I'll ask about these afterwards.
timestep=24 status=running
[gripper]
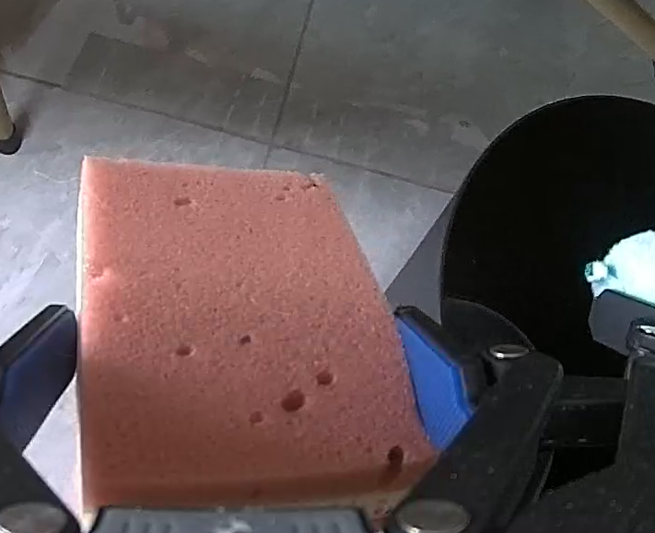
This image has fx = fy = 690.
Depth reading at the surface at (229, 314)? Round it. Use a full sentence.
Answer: By my estimate, the surface at (229, 314) is 13 centimetres from the camera.
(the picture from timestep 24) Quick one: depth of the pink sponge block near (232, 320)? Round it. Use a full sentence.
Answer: The camera sees the pink sponge block near (232, 320) at a depth of 13 centimetres.
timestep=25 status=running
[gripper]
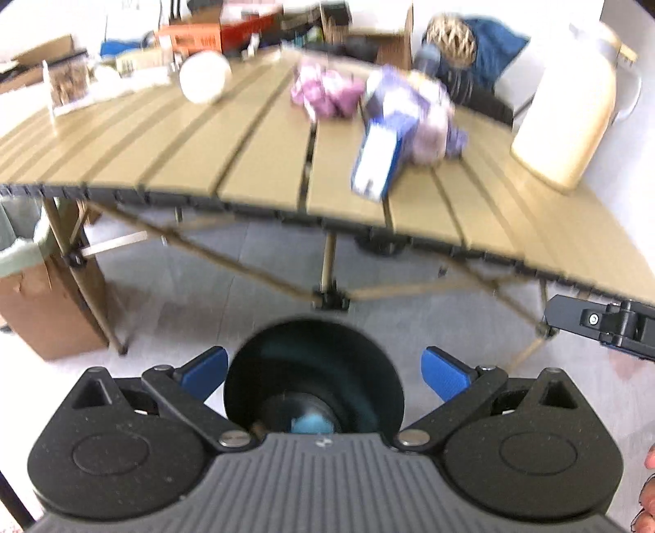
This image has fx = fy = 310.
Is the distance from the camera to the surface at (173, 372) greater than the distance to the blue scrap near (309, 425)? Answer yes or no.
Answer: No.
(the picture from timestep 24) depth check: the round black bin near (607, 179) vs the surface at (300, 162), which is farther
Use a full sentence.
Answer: Of the round black bin near (607, 179) and the surface at (300, 162), the one farther from the camera is the surface at (300, 162).
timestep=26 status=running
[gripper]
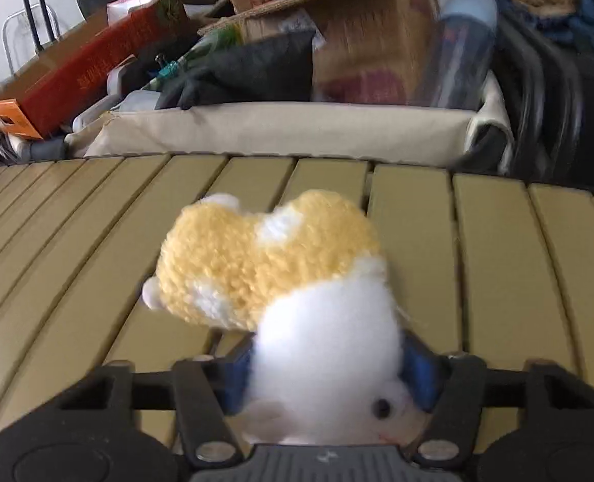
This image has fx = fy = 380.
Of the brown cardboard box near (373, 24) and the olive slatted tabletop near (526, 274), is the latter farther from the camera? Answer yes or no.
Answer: No.
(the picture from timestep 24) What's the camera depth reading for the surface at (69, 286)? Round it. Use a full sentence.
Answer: Looking through the camera, the surface at (69, 286) is about 51 centimetres away.
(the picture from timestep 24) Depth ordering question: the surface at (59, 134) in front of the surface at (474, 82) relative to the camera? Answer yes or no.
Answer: Yes.
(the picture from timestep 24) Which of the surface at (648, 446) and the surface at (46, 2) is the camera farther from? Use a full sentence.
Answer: Given the surface at (648, 446) and the surface at (46, 2), the farther one from the lens is the surface at (46, 2).
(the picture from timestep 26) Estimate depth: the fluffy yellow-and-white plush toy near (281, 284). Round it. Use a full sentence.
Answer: The depth of the fluffy yellow-and-white plush toy near (281, 284) is 14 centimetres.
